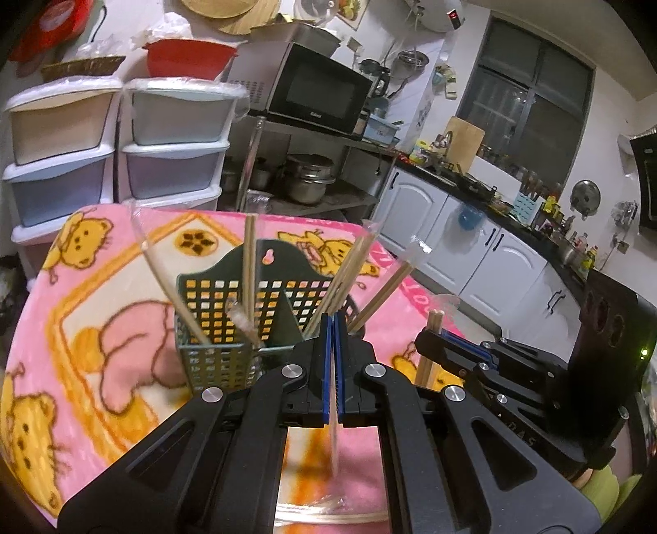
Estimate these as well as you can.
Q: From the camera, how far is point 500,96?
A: 1518mm.
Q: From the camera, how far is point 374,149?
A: 1275mm.
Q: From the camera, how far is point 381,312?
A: 452mm.
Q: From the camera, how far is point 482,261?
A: 1447mm.
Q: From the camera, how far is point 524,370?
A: 125mm.
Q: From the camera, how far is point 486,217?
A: 1352mm.
